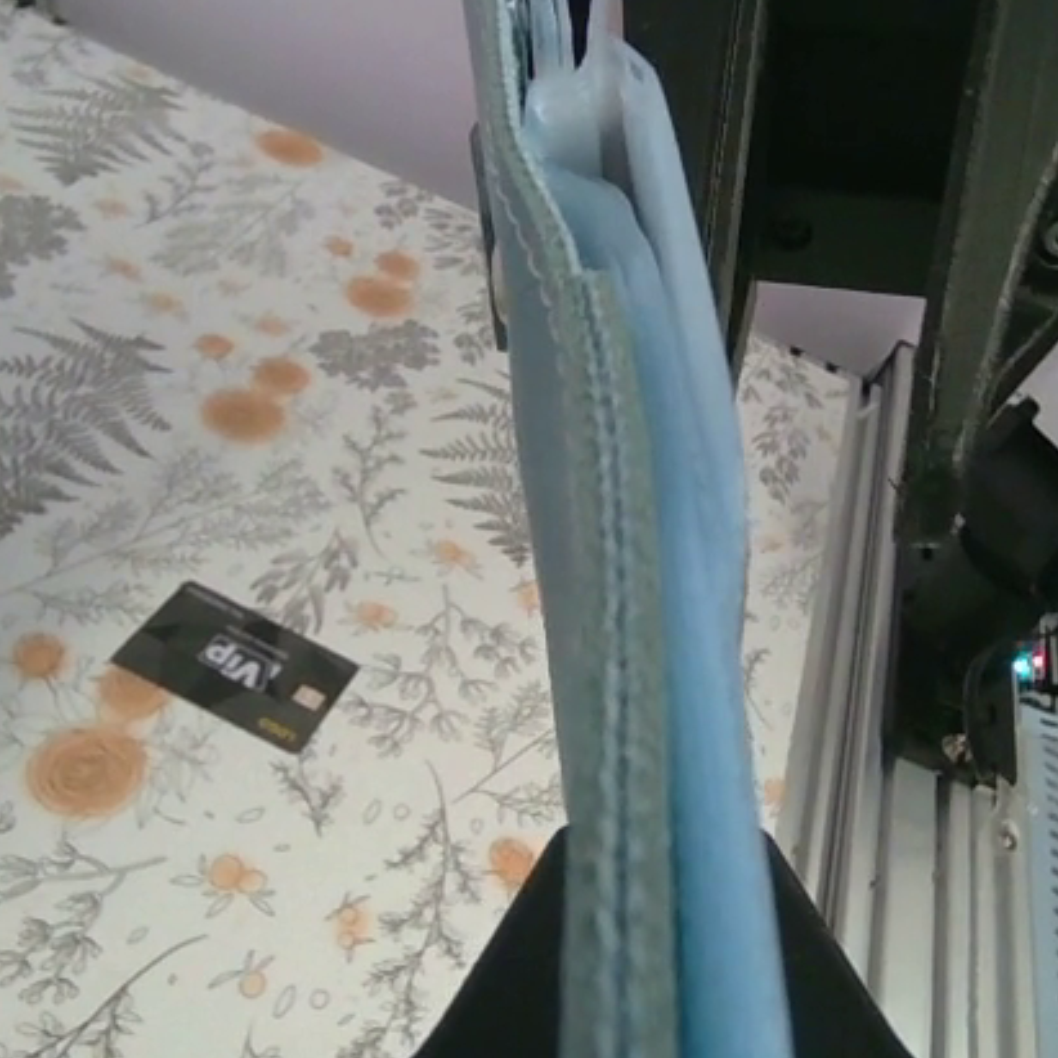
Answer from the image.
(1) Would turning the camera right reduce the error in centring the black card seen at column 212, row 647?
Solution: No
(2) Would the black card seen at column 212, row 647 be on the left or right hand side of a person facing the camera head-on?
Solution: Right
